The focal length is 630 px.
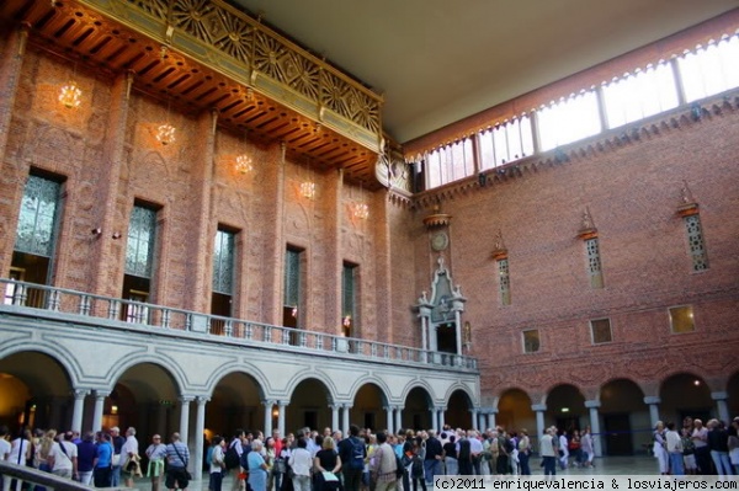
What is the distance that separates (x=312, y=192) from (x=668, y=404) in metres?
16.6

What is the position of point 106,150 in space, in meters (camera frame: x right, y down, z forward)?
(-8.13, -2.93, 19.39)

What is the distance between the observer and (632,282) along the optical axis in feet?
80.1

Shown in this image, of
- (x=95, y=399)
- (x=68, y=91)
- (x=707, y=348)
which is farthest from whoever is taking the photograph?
(x=707, y=348)

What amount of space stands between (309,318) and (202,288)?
533cm

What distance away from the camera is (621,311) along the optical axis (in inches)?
963

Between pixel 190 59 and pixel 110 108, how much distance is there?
3.05 m

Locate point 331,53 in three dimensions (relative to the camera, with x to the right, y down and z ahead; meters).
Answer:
(-1.56, -7.95, 25.95)

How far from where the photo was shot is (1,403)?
66.5 ft

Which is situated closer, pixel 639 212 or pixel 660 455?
pixel 660 455

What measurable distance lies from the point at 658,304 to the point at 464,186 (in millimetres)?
10351

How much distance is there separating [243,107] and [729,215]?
17967 millimetres

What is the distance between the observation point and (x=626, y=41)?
25.0 m

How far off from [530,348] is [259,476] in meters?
18.2

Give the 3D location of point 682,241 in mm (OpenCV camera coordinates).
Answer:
(11712, -138, 23422)

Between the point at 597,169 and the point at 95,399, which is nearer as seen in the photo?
the point at 95,399

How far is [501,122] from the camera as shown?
29.1 meters

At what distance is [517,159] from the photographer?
28500 millimetres

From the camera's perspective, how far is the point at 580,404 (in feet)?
89.0

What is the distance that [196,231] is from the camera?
2103 centimetres

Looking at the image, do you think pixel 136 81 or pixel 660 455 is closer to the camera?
pixel 660 455

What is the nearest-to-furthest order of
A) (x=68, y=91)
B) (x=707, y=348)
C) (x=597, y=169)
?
(x=68, y=91)
(x=707, y=348)
(x=597, y=169)

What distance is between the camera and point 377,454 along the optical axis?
10.5 m
